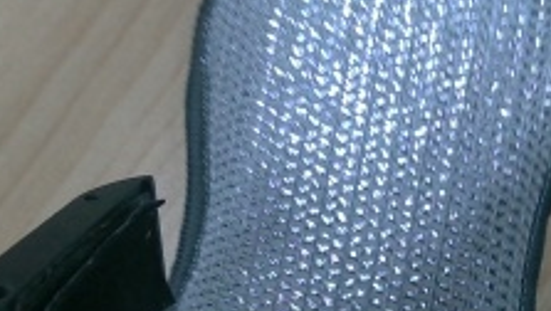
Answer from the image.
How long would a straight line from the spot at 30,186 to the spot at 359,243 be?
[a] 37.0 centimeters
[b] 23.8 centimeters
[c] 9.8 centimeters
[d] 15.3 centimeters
c
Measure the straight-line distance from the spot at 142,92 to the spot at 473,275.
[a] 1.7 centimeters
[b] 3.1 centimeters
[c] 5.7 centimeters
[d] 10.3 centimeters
d
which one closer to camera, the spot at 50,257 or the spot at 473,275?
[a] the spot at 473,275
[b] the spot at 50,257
b
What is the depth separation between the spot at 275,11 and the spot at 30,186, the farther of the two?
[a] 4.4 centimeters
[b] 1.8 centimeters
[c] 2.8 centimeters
c
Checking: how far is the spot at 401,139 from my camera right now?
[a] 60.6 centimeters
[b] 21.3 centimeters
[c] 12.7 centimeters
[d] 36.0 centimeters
c
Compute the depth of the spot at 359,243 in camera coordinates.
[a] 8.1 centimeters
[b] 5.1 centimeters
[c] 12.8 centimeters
c
